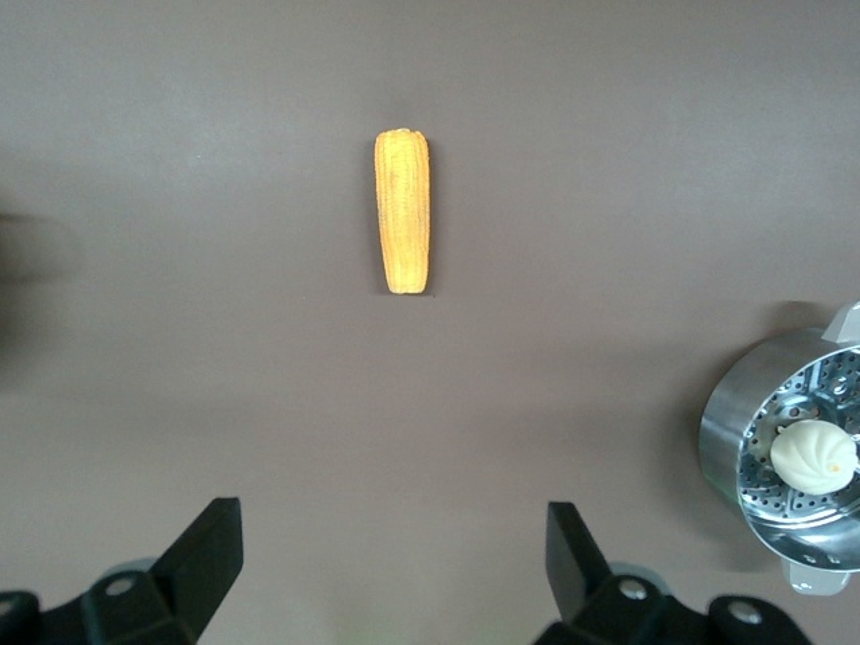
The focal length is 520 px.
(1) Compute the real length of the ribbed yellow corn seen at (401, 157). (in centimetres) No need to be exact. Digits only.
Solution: 15
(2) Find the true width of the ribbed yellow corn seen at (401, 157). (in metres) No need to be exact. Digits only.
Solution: 0.05
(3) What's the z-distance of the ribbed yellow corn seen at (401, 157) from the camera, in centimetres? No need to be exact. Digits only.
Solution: 48
